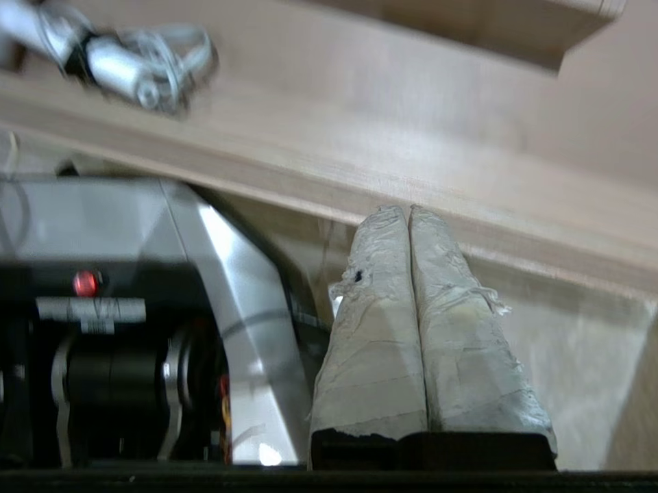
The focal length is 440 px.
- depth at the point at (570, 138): 447 millimetres
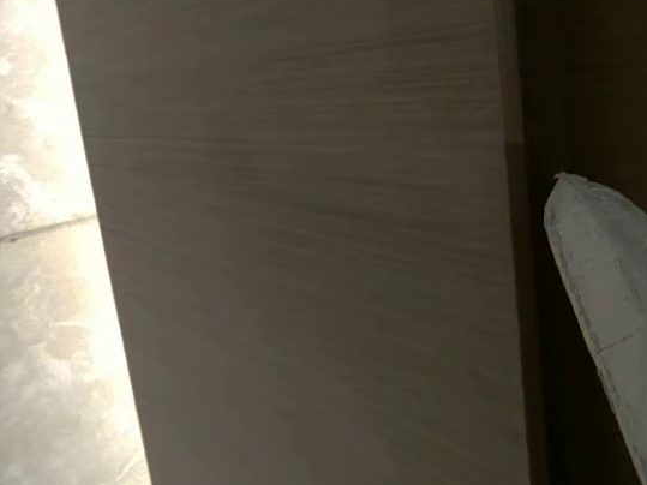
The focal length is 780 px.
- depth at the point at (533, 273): 158 millimetres
